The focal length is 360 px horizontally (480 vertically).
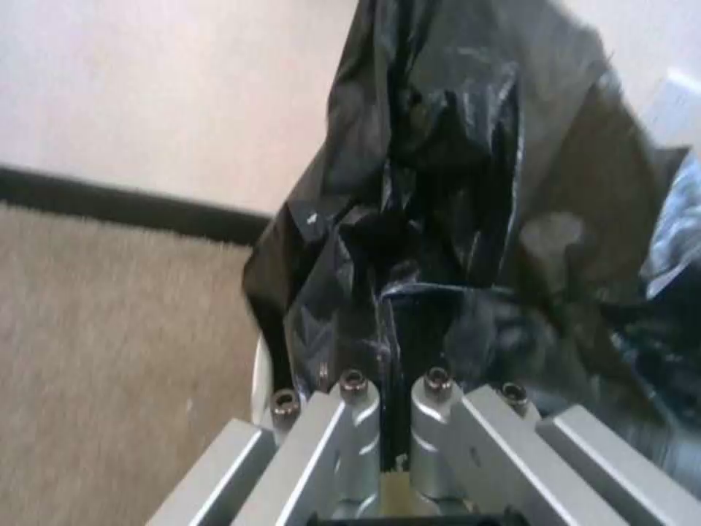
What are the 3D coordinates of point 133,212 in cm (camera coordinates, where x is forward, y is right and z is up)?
(56.3, -34.4, 6.6)

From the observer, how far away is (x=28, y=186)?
51.9 cm

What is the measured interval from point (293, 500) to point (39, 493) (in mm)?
438

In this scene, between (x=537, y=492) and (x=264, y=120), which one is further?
(x=264, y=120)

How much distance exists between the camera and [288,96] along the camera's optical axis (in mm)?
470

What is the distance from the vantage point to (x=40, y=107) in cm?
44.7

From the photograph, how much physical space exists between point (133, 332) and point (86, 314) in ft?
0.20

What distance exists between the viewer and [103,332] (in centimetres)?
45.7

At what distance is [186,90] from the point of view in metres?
0.45

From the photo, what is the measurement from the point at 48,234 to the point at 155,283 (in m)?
0.16

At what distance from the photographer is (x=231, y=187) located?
1.811 ft

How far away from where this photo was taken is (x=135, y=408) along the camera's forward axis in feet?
1.37

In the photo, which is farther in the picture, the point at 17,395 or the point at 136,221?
the point at 136,221

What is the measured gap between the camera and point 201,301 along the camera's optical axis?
52.6 centimetres

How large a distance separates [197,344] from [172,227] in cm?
18.1

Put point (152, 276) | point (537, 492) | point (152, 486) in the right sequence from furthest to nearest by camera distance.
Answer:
point (152, 276) > point (152, 486) > point (537, 492)

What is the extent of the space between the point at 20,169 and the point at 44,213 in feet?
0.20

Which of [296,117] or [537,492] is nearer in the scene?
[537,492]

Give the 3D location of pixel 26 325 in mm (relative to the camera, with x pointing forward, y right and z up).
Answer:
(434, -398, -54)

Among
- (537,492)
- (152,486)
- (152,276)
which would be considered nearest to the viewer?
(537,492)

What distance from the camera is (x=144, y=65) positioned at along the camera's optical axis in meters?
0.43

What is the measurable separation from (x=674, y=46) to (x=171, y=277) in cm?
75.1

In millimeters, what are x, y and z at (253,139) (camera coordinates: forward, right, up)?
(505, -136, 136)
